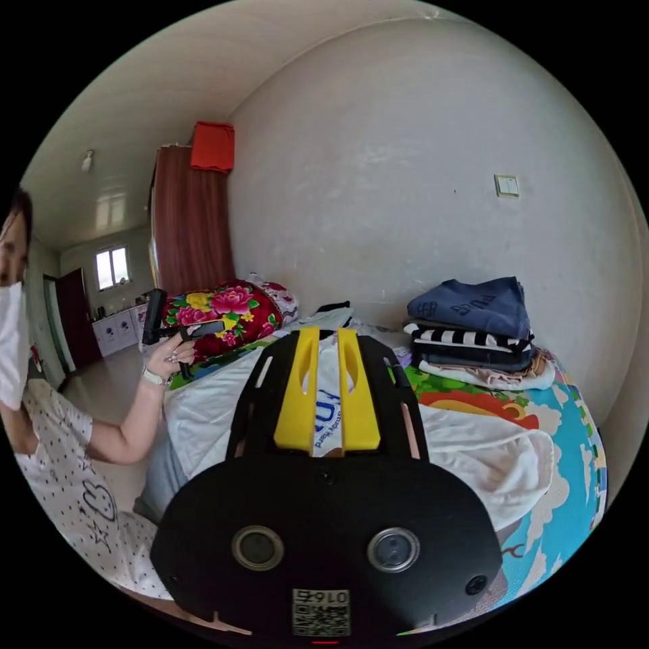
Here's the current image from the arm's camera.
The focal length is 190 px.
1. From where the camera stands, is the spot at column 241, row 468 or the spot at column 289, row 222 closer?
The spot at column 241, row 468.
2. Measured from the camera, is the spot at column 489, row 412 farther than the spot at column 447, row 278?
No.
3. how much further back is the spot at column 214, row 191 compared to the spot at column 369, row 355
1.249 m.
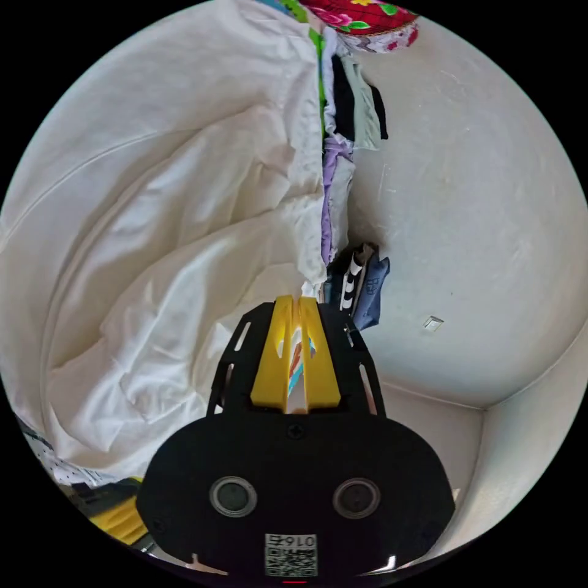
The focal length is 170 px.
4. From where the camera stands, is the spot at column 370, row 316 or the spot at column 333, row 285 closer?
The spot at column 333, row 285.
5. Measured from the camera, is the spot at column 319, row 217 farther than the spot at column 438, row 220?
No.
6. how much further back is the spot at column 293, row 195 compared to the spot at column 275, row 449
0.225 m.
